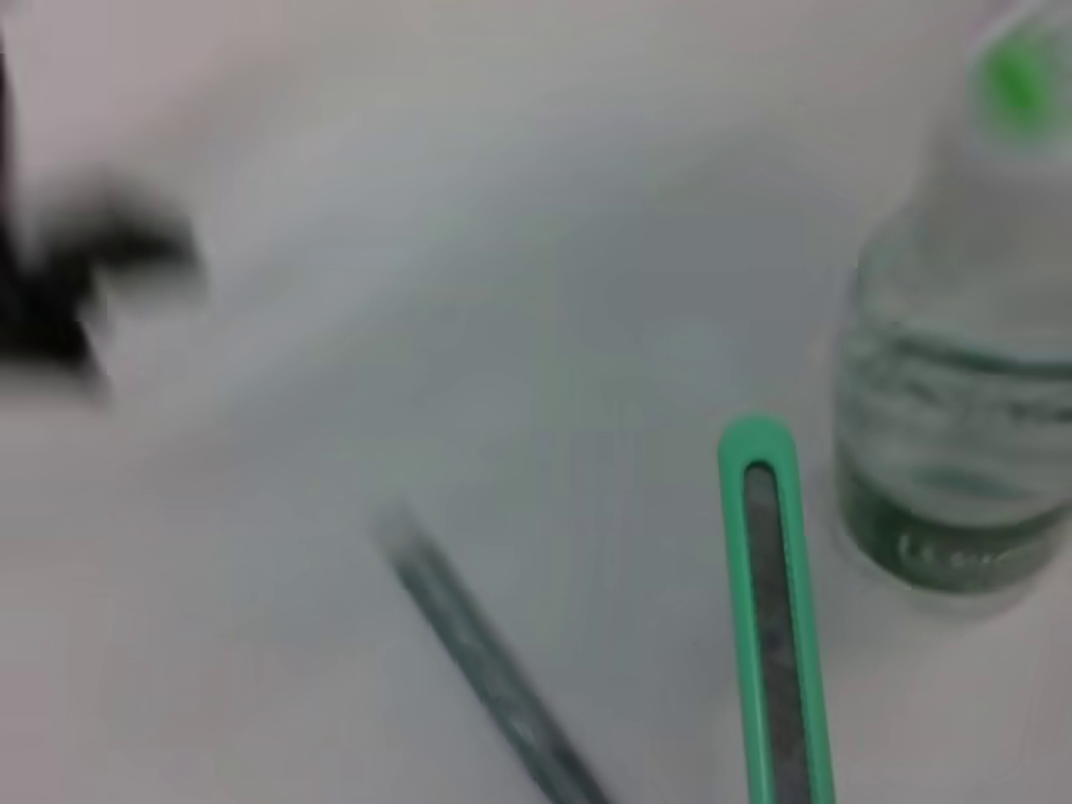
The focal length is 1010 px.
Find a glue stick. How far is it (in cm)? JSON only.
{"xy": [488, 672], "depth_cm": 31.8}
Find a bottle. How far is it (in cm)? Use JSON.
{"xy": [963, 421], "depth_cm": 19.2}
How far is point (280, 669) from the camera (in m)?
0.345
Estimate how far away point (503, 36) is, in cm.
43.3
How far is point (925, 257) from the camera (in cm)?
17.1
